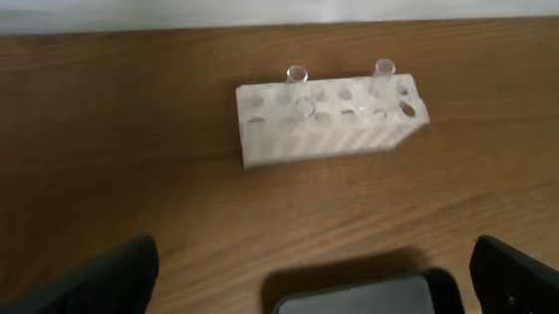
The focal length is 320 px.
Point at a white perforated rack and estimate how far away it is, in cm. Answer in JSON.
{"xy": [353, 123], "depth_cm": 30.8}
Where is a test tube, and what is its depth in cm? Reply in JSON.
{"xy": [384, 68], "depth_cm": 30.0}
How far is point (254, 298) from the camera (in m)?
0.316
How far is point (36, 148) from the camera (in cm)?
33.2
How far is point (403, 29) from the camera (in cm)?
47.0
